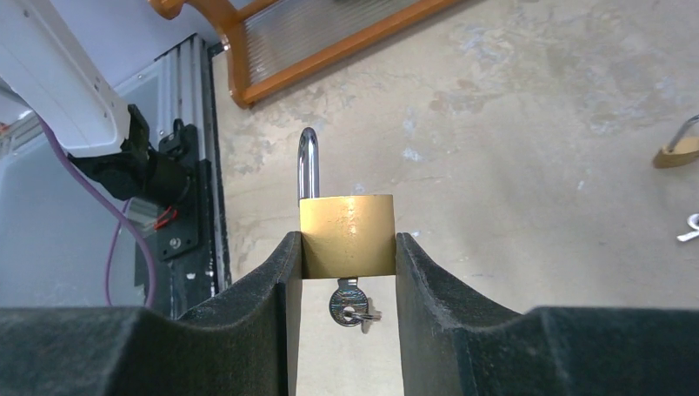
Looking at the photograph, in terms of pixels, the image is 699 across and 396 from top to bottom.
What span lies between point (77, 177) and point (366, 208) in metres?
0.38

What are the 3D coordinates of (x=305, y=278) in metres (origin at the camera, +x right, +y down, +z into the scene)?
(-0.016, 0.030, 0.141)

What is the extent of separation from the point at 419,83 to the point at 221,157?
0.942ft

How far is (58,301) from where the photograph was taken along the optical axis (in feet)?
1.83

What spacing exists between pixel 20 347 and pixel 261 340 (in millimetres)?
41

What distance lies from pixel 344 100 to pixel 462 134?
0.517 feet

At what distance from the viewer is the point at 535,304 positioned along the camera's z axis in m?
0.31

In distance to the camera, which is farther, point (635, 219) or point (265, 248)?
point (265, 248)

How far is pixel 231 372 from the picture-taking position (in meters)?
0.06

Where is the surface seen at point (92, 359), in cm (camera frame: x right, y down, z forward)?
(-2.2, 1.4, 3.2)

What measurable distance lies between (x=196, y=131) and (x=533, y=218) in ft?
1.54

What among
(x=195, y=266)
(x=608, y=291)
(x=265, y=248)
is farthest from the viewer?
(x=195, y=266)

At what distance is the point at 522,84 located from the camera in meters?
0.38

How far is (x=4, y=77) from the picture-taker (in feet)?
1.02

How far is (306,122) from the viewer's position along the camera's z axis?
1.592 feet

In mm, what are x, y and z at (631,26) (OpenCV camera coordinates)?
(268, -163, 352)

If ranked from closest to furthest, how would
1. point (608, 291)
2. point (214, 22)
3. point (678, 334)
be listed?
point (678, 334)
point (608, 291)
point (214, 22)

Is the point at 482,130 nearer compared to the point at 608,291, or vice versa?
the point at 608,291

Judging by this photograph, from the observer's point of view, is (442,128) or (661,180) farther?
(442,128)

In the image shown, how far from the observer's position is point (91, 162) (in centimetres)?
40.5

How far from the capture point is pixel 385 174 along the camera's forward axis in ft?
1.34

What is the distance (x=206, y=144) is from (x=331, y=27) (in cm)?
24.3

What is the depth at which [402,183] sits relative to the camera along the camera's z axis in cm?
39.7
